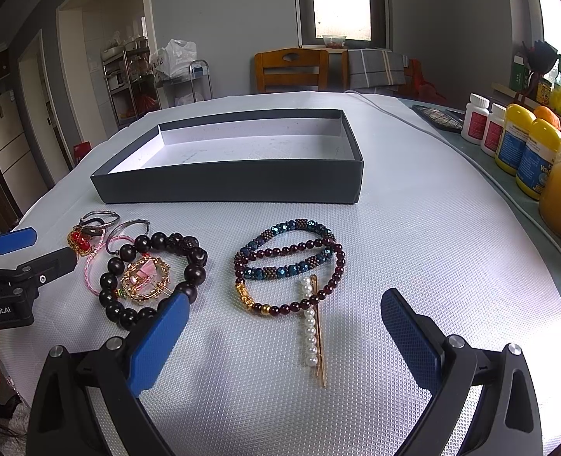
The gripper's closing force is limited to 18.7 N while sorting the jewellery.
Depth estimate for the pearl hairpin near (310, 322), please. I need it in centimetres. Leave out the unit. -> 11.9
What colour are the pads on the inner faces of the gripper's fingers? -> Blue
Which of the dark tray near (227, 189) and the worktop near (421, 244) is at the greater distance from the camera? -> dark tray
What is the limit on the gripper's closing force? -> The closing force is limited to 18.7 N.
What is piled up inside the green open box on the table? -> Nothing; the box is dark grey and looks empty
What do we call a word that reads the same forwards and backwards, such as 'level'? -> A word that reads the same in both directions is called a palindrome.
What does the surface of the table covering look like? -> It is a shiny, pale covering with a fine, bumpy texture all over.
